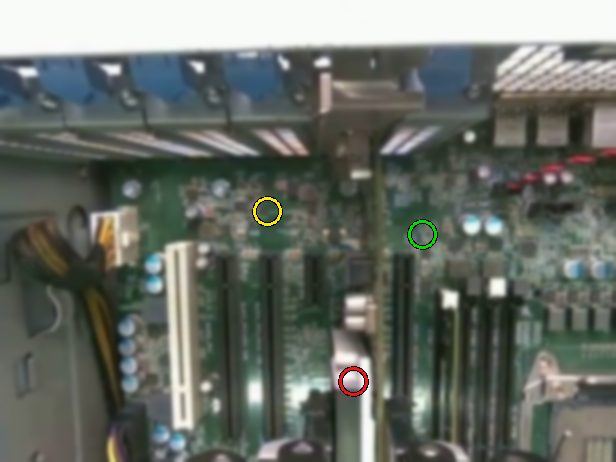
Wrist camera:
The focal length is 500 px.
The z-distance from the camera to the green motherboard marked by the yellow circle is 232 mm.
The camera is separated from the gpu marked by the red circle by 132 mm.
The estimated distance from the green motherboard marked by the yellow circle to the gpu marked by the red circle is 116 mm.
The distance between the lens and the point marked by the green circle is 227 mm.
